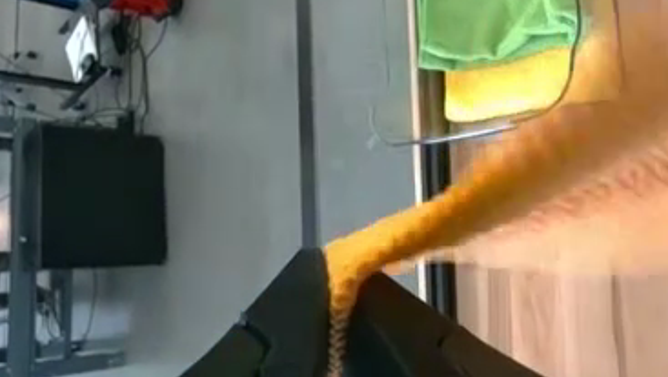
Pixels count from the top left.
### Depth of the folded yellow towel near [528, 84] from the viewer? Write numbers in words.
Forty-eight centimetres.

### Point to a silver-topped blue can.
Not in this picture.

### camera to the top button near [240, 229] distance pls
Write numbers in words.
Not found.

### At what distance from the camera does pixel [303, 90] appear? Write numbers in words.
Two hundred one centimetres.

